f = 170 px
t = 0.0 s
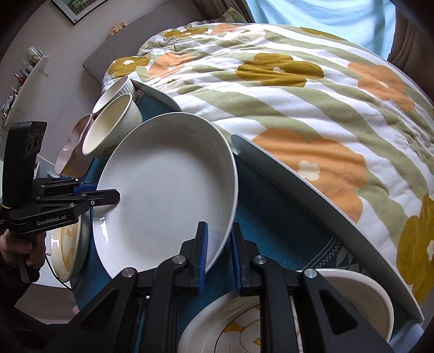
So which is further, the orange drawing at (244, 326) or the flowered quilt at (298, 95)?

the flowered quilt

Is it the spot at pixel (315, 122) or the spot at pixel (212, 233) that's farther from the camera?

the spot at pixel (315, 122)

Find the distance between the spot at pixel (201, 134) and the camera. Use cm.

15.3cm

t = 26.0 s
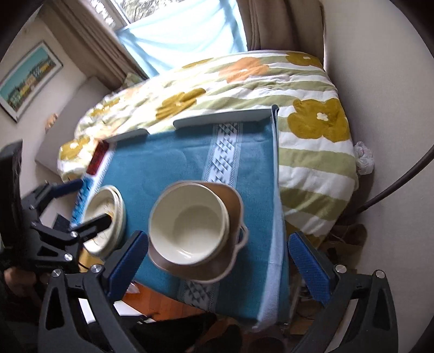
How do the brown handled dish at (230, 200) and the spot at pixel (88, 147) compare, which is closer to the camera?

the brown handled dish at (230, 200)

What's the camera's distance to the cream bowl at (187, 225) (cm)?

25.6cm

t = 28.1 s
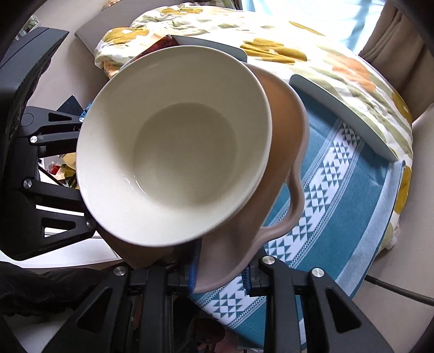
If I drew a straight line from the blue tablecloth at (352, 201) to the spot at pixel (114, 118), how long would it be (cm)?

32.0cm

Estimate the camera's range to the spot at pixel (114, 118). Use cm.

9.7cm

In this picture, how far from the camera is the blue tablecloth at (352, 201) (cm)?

20.3cm

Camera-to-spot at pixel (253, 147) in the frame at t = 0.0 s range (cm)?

12.4cm

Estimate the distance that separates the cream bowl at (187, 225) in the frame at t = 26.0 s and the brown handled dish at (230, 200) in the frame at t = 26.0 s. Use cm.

8.1cm

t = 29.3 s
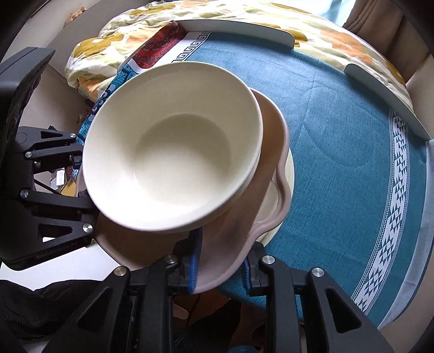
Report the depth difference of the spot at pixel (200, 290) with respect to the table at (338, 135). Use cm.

-10.2cm

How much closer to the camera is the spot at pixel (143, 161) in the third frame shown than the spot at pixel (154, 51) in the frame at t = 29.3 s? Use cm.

10.1cm

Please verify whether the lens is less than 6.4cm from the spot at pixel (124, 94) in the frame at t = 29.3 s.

no

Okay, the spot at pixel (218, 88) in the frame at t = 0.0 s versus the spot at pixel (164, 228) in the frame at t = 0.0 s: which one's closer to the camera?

the spot at pixel (164, 228) in the frame at t = 0.0 s

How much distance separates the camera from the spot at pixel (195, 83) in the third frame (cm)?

9.8cm

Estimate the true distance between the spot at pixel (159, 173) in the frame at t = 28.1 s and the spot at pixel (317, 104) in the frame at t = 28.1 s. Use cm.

30.5cm

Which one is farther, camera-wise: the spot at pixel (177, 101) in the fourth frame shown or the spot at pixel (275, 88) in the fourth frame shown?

the spot at pixel (275, 88) in the fourth frame shown

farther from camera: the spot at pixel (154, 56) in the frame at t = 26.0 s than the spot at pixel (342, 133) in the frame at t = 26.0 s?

yes

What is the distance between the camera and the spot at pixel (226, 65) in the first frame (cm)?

55.2cm

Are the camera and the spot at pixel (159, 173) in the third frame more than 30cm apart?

no

